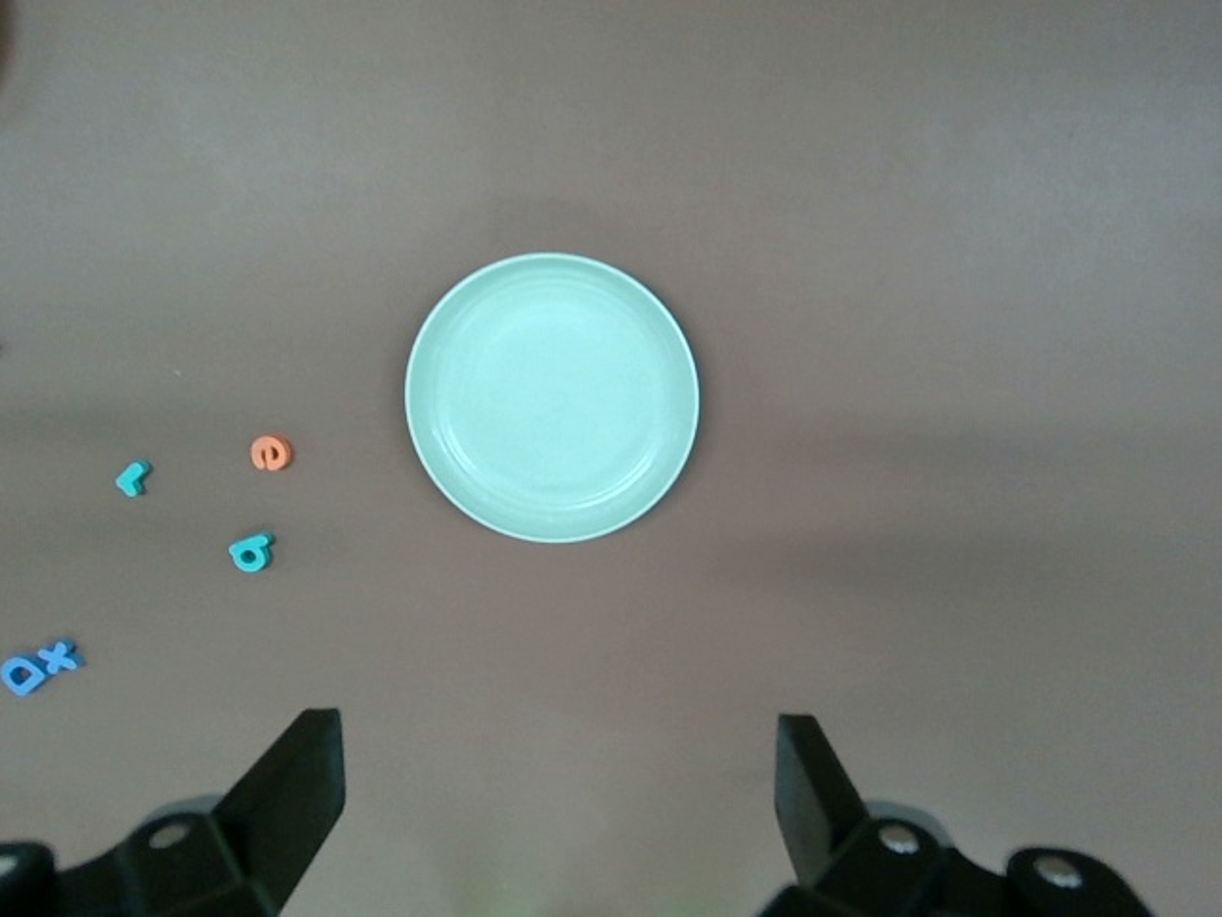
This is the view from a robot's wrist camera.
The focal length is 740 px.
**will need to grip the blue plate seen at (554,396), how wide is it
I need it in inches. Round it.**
Something like 8 inches.

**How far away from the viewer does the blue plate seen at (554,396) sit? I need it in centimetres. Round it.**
Its depth is about 52 centimetres.

